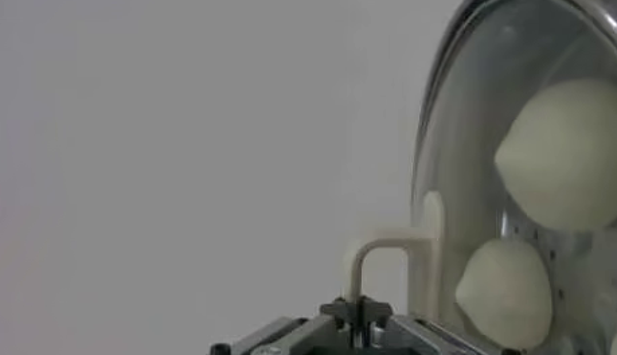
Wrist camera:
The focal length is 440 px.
If you measured straight from the spot at pixel (614, 102) to the spot at pixel (171, 24) with a ruler, what would you get? Answer: Best guess: 43.3 cm.
how far is it the spot at pixel (147, 175) to the spot at pixel (89, 104) Answer: Best guess: 9.9 cm.
From the camera, how far is the spot at pixel (147, 175)? Answer: Maybe 50.5 cm.
